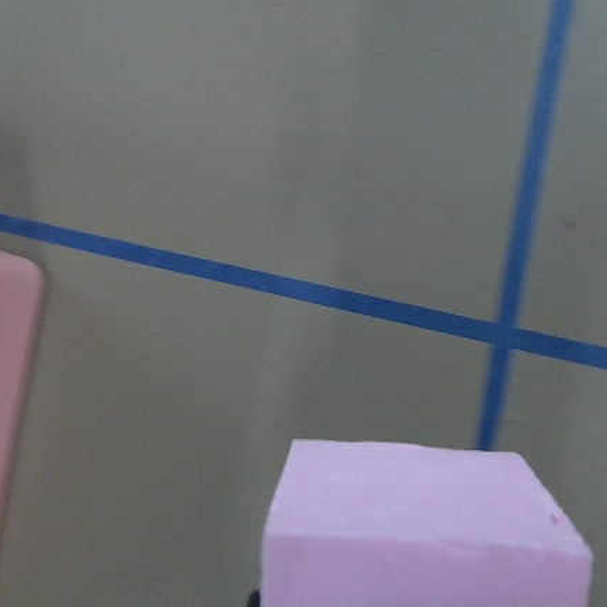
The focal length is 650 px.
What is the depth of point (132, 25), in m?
0.37
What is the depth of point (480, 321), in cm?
31.7
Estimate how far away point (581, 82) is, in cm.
30.9
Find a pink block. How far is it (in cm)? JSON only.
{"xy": [374, 523], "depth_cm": 11.3}
